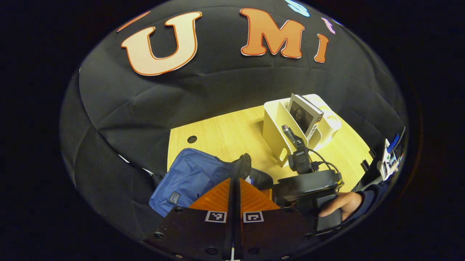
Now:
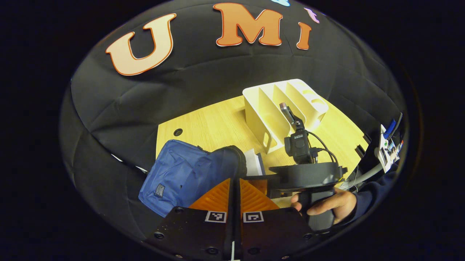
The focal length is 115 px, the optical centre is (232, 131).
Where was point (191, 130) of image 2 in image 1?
[206, 138]
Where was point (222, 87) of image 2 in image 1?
[240, 97]
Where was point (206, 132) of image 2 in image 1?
[222, 141]
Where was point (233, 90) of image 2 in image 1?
[251, 101]
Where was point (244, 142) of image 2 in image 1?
[260, 155]
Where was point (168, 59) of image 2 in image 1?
[190, 63]
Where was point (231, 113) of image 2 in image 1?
[247, 124]
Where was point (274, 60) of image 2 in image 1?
[292, 73]
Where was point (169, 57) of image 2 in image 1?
[191, 61]
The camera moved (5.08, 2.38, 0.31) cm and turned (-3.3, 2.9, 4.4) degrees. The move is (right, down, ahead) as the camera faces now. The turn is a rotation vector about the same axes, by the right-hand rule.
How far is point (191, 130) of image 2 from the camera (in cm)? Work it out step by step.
Same point in image 1: (206, 138)
Lens distortion: small
Without the rotation = (206, 138) rotated by (3.3, -2.9, -4.4) degrees = (200, 134)
Parallax in x = 200 - 191 = 9 px, too small to triangulate
Depth by eye ≈ 55.7 cm
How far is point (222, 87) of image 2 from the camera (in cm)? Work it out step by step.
Same point in image 1: (240, 97)
Lens distortion: too large to triangulate
Depth by eye ≈ 55.3 cm
